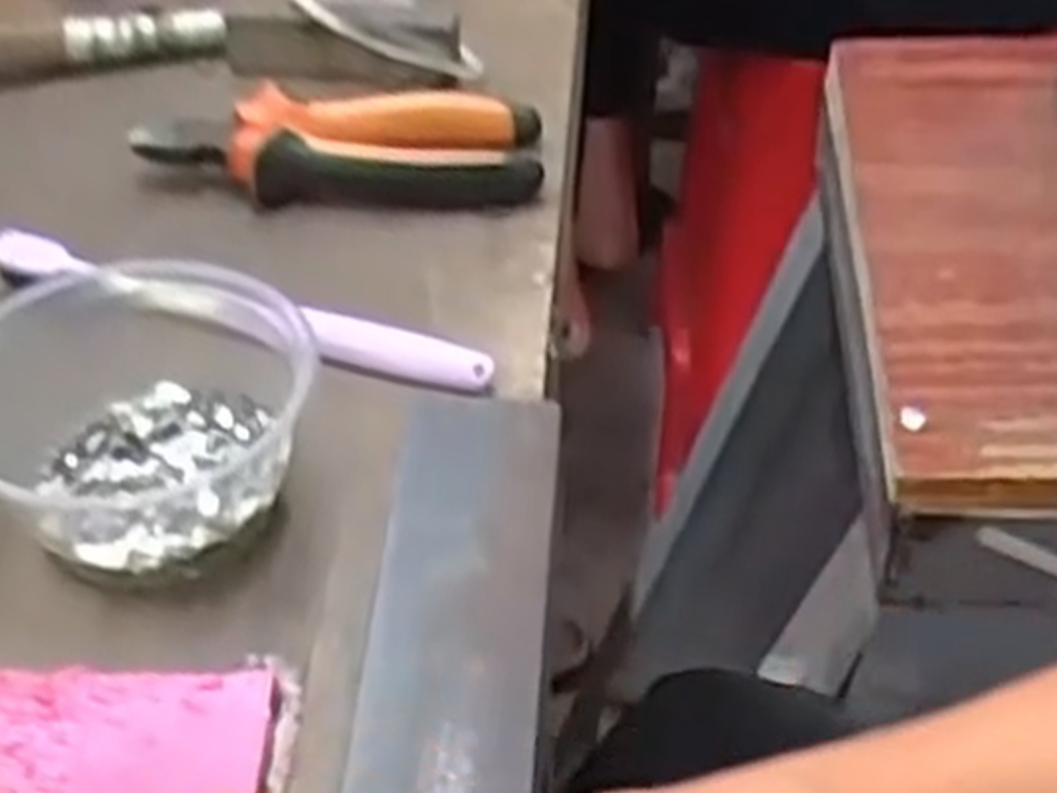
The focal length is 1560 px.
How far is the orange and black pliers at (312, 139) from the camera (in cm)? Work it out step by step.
Opposite edges: (129, 141), (536, 147)
Real size parallel to the image plane: about 15.7 cm
Size in pixels = sqrt((536 - 129)^2 + (147 - 141)^2) = 407 px
Depth = focal length * real size / size in pixels = 1560 * 15.7 / 407 = 60.2 cm
